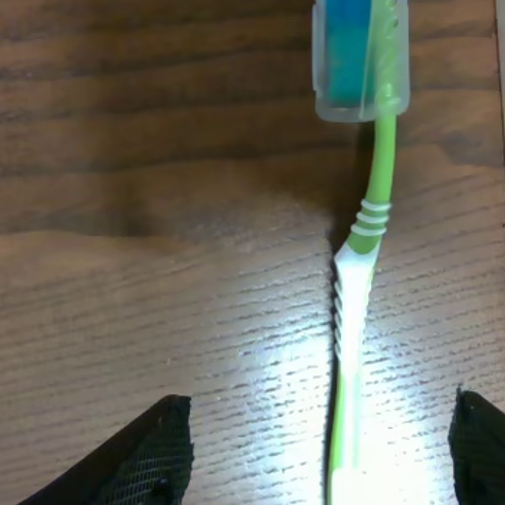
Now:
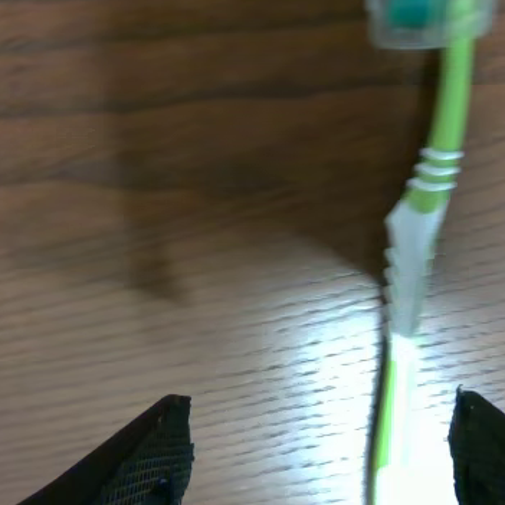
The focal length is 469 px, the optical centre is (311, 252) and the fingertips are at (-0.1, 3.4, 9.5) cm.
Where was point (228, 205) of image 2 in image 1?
[200, 247]
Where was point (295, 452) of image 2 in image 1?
[261, 460]
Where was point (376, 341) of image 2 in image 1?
[328, 360]
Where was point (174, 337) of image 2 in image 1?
[153, 363]
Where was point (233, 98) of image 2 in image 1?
[202, 159]
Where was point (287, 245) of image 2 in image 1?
[249, 280]
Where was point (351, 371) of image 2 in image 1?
[307, 386]
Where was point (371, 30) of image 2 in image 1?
[315, 106]
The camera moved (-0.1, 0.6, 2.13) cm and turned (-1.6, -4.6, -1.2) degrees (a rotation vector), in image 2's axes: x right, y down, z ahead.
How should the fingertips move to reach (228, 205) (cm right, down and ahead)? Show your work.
Match in image 1: (200, 247)
Lens distortion: small
Without the rotation = (200, 247) rotated by (1.6, 4.6, 1.2) degrees = (239, 232)
Parallax in y = 232 - 205 = 27 px
Pixels from centre = 232 - 252 = -20 px
Depth = (focal length · move down - pixels from centre · move ahead) / parallax = (469 · 0.6 - (-20) · 2.13) / 27 = (281.4 - (-42.6)) / 27 = 324 / 27 = 12.0 cm
Right of the camera = (x - centre x) · depth / focal length = (228 - 311) · 12.0 / 469 = -2.1 cm
Down from the camera = (y - centre y) · depth / focal length = (205 - 252) · 12.0 / 469 = -1.2 cm
Offset = (right, down, depth) - fingertips = (-2.1, -1.2, 12.0) - (-0.1, 3.4, 9.5) = (-2.0, -4.6, 2.5) cm
If I closed now, would that point be between the fingertips? no
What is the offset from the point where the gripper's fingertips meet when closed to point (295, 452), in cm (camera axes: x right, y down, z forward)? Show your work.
Match in image 1: (261, 460)
Lens distortion: small
Without the rotation = (261, 460) rotated by (1.6, 4.6, 1.2) degrees = (295, 443)
Parallax in y = 443 - 452 = -9 px, too small to triangulate
Depth by eye ≈ 13.3 cm
Right of the camera = (x - centre x) · depth / focal length = (295 - 311) · 13.3 / 469 = -0.5 cm
Down from the camera = (y - centre y) · depth / focal length = (452 - 252) · 13.3 / 469 = 5.7 cm
Offset = (right, down, depth) - fingertips = (-0.5, 5.7, 13.3) - (-0.1, 3.4, 9.5) = (-0.4, 2.3, 3.8) cm
If I closed now, would that point be between the fingertips? no
